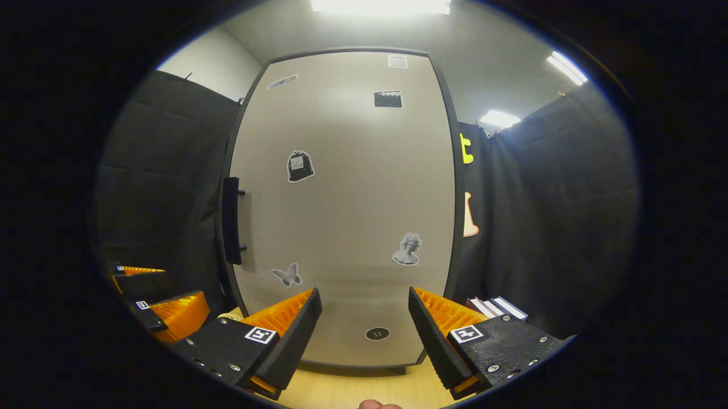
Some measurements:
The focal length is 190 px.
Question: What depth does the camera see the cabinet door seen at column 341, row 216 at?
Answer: 0.239 m or so.

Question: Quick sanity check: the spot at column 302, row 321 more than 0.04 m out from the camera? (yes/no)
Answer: yes

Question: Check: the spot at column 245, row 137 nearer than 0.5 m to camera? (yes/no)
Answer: yes

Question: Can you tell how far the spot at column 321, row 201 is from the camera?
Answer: I'd say 0.239 m.

